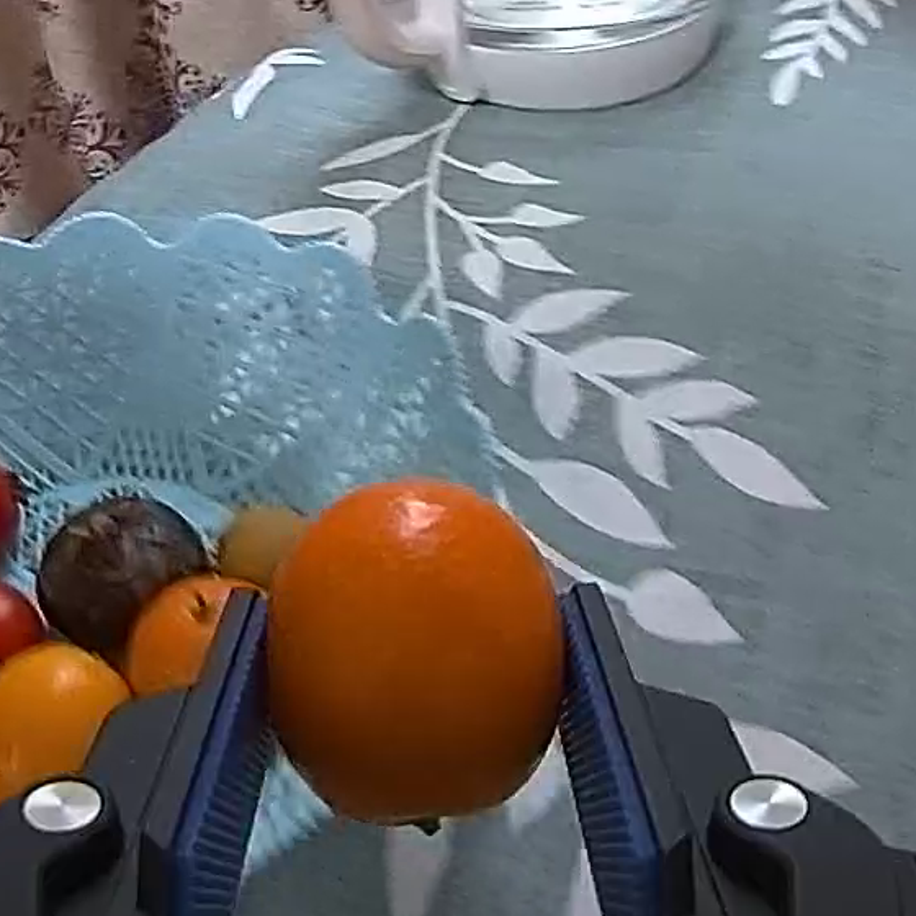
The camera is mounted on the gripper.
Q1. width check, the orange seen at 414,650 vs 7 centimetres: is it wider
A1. Nope

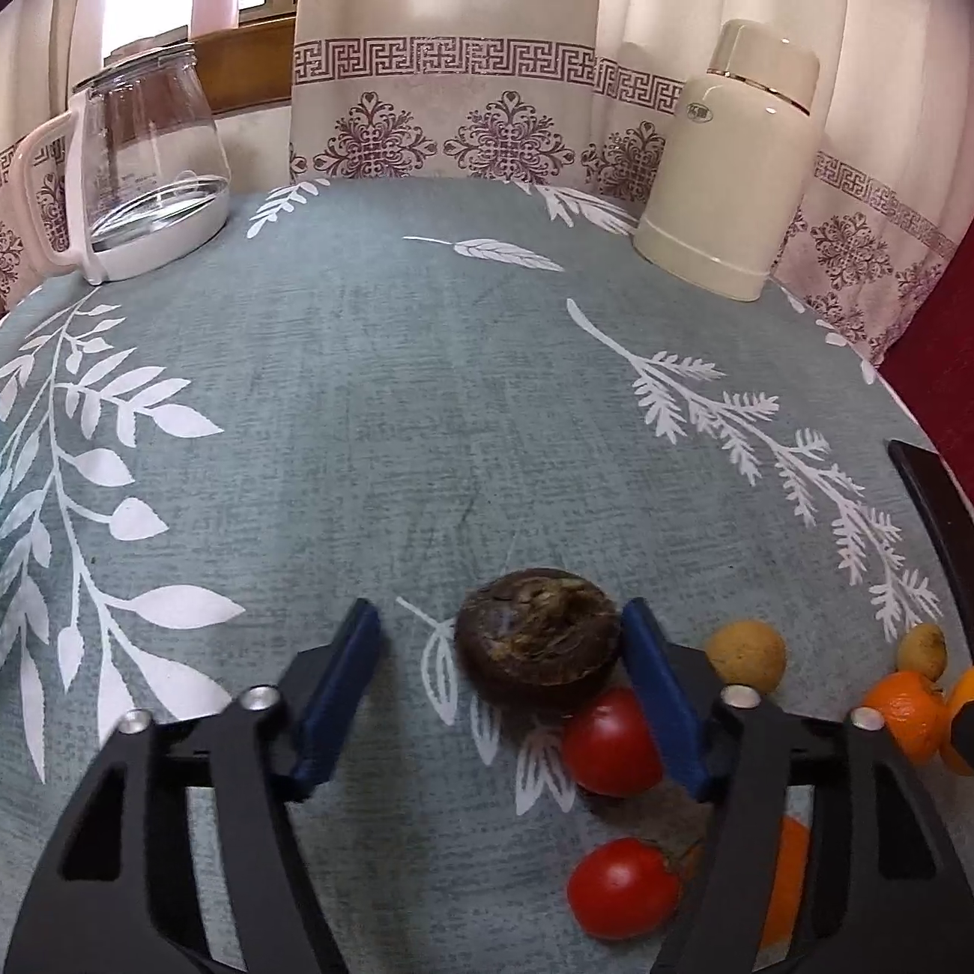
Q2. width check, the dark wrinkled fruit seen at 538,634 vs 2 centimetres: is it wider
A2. Yep

